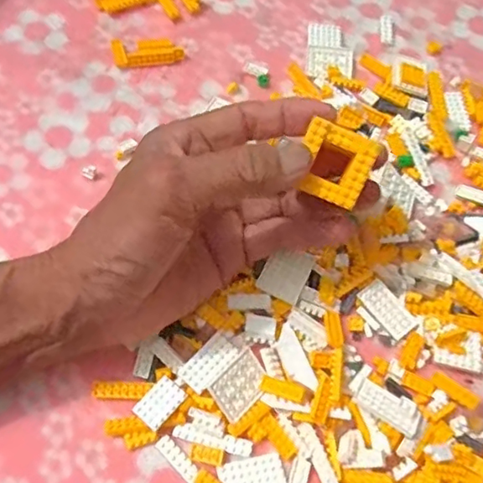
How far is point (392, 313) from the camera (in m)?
0.304
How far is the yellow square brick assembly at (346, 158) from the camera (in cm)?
24.7
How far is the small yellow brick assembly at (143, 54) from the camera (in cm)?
38.9
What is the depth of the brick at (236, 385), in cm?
28.5
